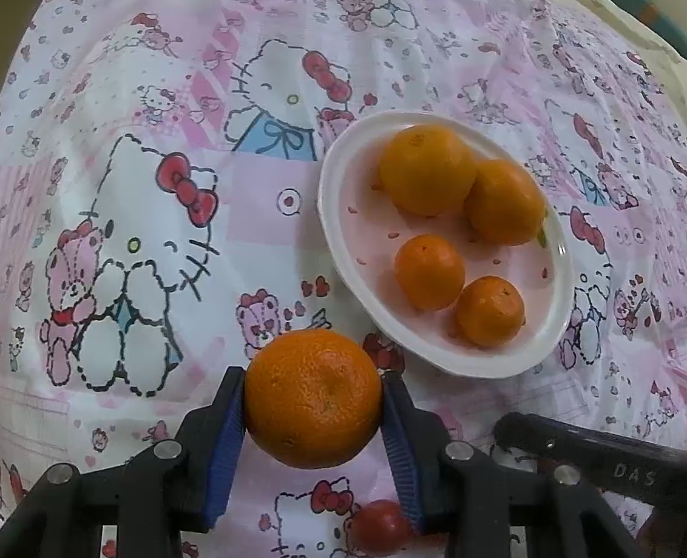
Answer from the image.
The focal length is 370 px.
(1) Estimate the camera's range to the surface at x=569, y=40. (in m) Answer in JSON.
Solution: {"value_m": 0.444}
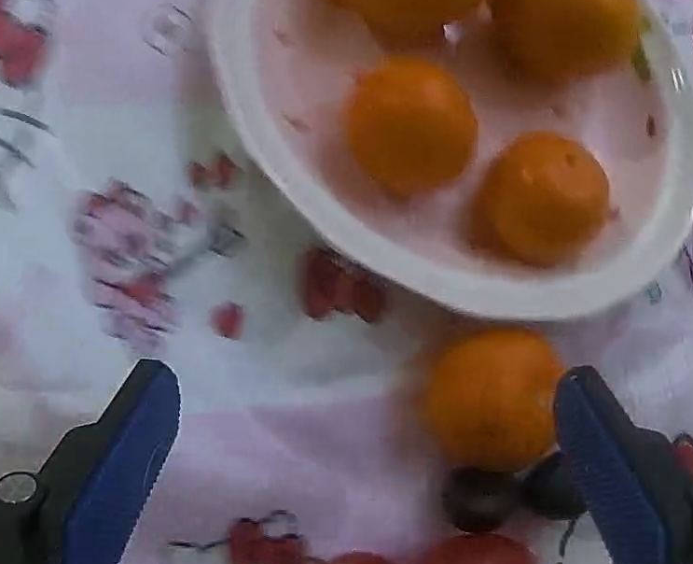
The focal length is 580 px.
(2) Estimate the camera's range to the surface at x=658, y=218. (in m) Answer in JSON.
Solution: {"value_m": 0.190}
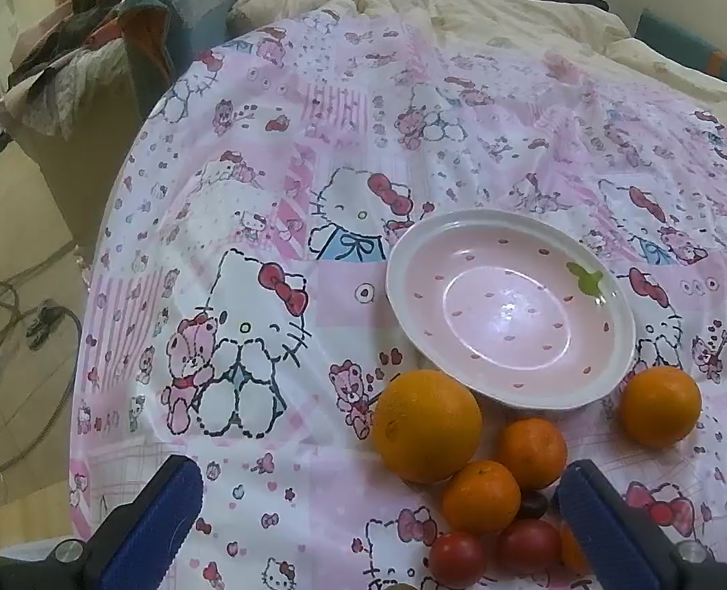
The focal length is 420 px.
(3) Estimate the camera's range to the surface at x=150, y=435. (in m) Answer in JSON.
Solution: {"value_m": 0.218}
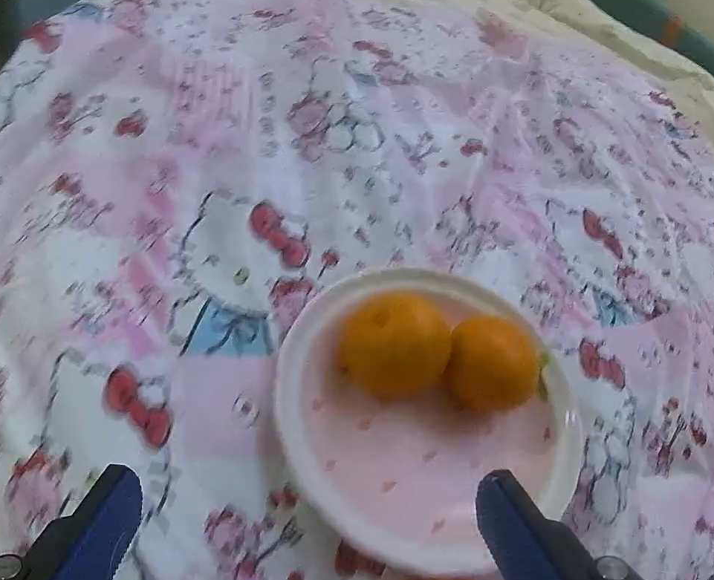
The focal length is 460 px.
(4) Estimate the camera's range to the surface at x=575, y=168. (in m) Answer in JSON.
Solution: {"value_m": 0.450}
